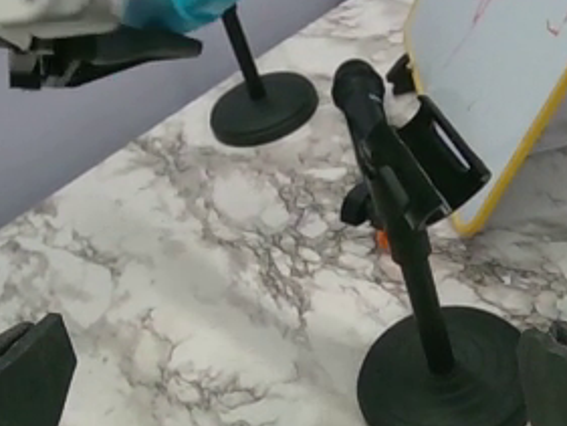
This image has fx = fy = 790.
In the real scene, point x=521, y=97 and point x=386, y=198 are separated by 0.189m, point to point.
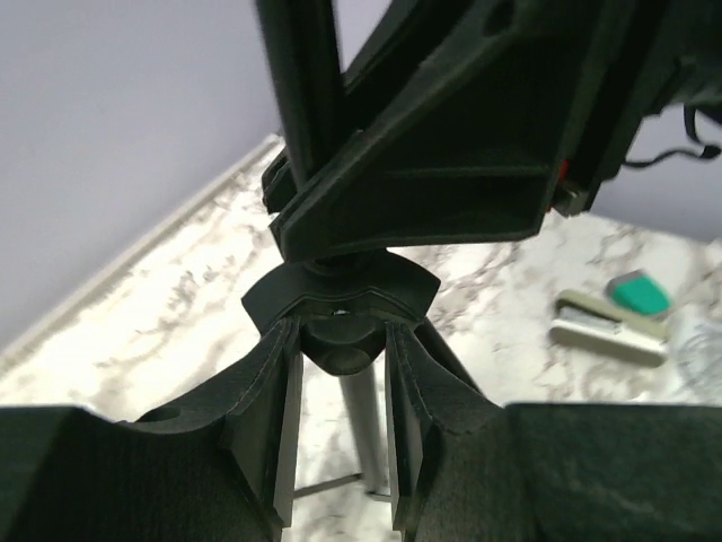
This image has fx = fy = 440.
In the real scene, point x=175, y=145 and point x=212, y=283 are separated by 0.217m, point to point.
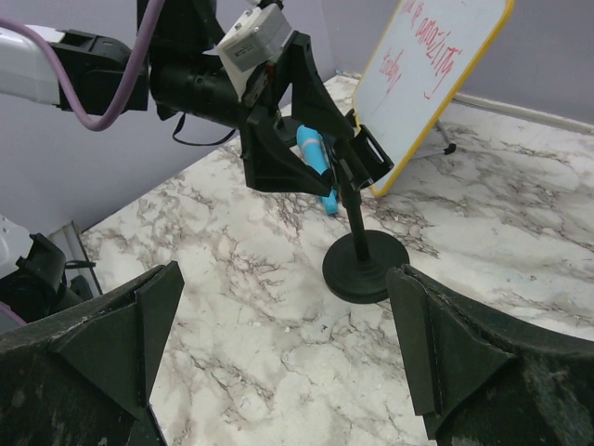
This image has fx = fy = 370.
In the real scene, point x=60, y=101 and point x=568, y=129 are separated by 0.686m, point to point.
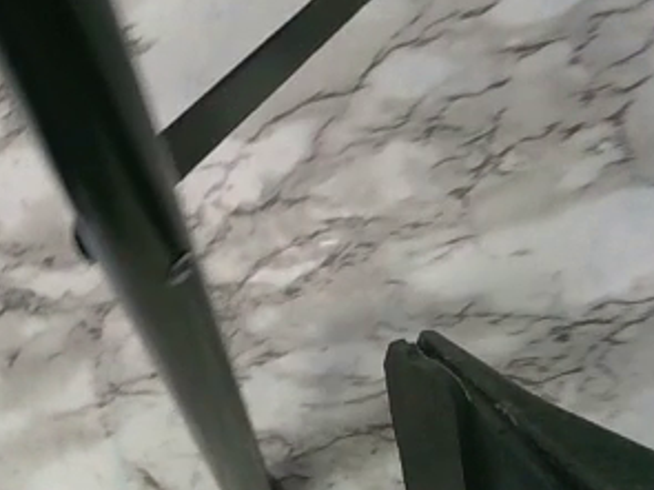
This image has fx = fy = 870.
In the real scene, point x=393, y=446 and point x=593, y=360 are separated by 0.057m, point to point.
